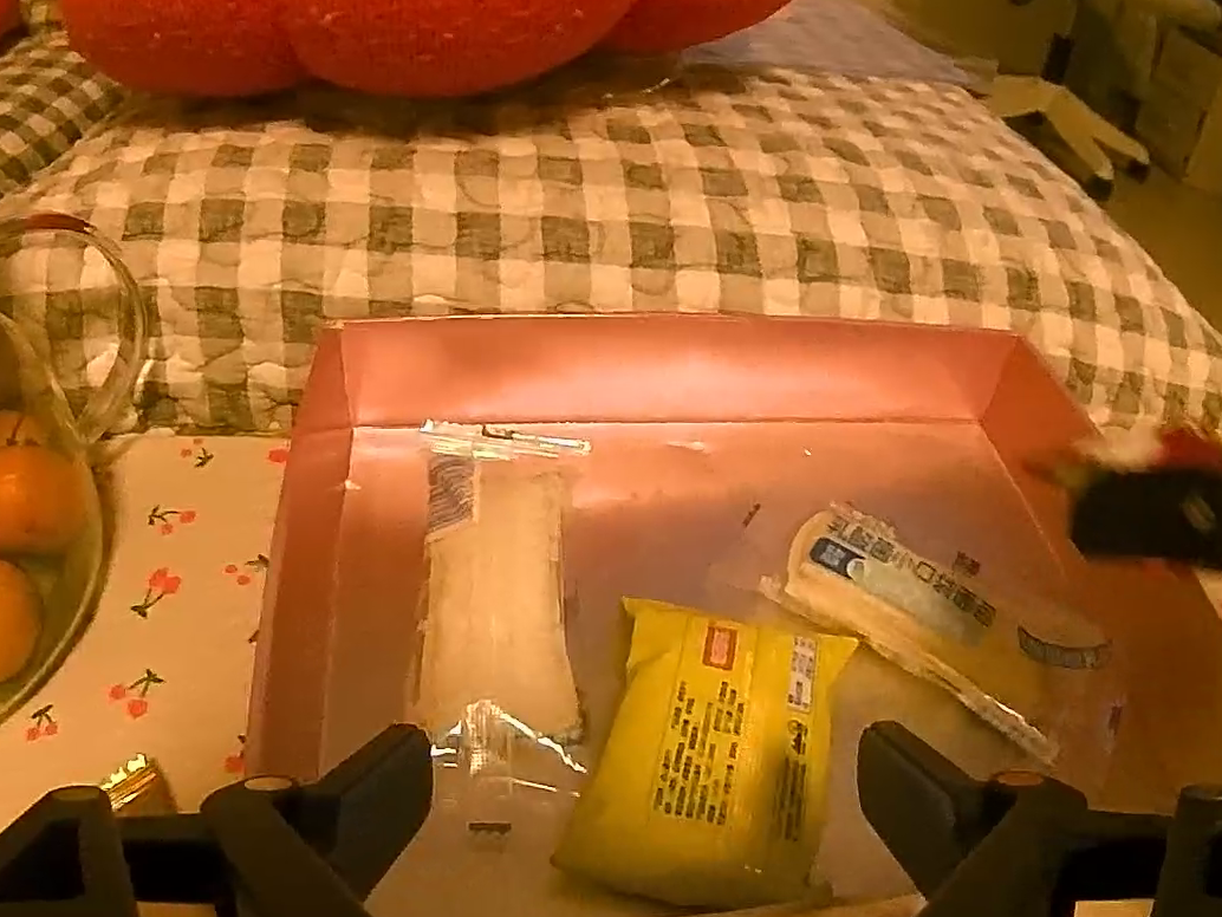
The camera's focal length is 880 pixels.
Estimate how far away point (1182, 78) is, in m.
1.714
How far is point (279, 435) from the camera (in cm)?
29.2
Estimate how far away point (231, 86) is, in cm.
28.4
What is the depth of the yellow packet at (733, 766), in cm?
20.9
